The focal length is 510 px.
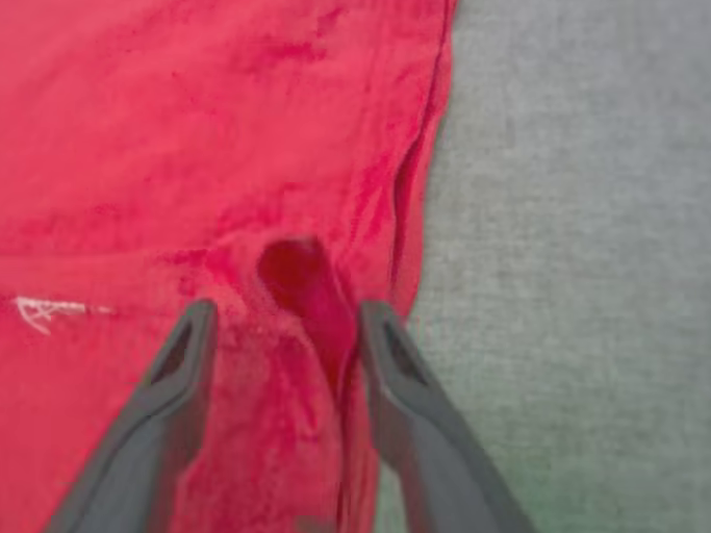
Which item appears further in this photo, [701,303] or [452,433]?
[701,303]

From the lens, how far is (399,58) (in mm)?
149

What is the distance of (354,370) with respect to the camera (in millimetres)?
109

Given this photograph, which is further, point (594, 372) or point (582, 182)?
point (582, 182)

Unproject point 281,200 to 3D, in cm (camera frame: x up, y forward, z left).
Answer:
(1.7, 12.8, 1.9)

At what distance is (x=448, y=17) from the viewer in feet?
0.517

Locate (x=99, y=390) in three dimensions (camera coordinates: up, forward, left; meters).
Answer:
(-0.029, 0.111, 0.060)

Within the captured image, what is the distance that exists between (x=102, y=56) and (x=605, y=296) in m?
0.164

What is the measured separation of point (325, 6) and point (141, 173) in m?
0.077

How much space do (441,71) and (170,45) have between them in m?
0.086

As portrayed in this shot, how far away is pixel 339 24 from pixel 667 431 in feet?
0.435

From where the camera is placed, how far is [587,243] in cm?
12.1

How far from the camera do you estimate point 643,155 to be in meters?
0.131

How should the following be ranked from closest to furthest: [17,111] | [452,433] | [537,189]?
[452,433] < [537,189] < [17,111]

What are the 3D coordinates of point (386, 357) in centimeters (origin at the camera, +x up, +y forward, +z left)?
(-1.6, 8.9, -0.5)

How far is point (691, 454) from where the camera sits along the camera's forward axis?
0.101 meters

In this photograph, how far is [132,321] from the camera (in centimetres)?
11.8

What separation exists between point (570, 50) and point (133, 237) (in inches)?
5.14

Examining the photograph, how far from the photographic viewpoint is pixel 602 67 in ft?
0.480

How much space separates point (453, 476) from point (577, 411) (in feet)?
0.148

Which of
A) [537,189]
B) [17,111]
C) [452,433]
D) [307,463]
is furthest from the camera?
[17,111]

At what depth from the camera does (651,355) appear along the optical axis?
10.9cm

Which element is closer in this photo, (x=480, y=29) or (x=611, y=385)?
(x=611, y=385)
